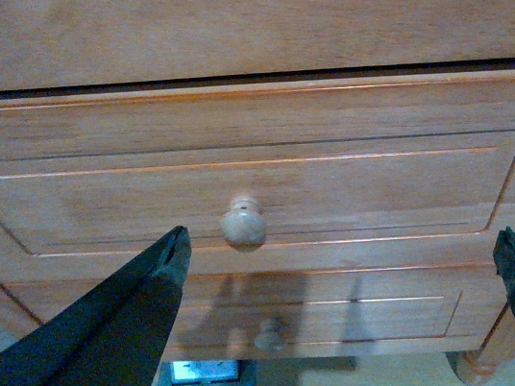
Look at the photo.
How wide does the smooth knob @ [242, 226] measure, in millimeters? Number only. 23
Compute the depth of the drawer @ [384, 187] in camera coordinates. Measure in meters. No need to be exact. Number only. 0.20
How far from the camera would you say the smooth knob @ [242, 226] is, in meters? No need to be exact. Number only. 0.20
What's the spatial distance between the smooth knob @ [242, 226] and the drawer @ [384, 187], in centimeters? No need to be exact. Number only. 8
